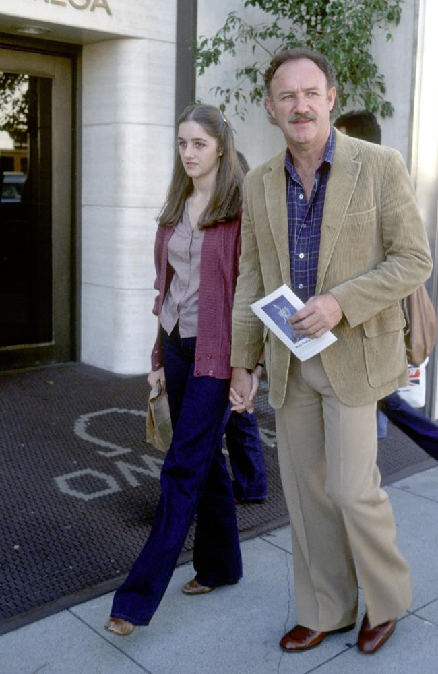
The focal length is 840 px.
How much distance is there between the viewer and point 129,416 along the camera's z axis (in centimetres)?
567

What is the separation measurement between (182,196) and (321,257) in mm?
804

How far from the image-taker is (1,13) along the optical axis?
5469mm

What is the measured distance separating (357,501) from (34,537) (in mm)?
1717

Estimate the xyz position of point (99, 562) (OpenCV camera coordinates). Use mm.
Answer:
(-517, 975, 3617)

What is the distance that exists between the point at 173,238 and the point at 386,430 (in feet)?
8.85

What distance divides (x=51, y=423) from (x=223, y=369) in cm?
271

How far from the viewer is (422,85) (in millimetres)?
5359

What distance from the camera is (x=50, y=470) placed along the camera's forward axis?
4.68 meters

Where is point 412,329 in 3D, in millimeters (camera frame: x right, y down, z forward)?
(887, -35, 3832)

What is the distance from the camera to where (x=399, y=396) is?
4387 mm

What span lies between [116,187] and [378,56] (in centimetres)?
226

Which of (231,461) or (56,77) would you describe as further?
(56,77)

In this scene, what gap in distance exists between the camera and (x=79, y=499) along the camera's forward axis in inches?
170

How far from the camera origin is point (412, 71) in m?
5.44

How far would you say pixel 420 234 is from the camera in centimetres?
269

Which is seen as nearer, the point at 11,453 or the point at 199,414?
the point at 199,414

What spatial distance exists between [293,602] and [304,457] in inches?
29.2

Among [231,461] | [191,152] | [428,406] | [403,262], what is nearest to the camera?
[403,262]

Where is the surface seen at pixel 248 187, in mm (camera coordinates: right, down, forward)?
(103, -523, 2934)

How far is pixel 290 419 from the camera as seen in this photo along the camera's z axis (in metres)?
2.94

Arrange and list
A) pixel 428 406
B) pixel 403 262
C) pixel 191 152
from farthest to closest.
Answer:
pixel 428 406
pixel 191 152
pixel 403 262

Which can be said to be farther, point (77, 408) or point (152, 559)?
point (77, 408)
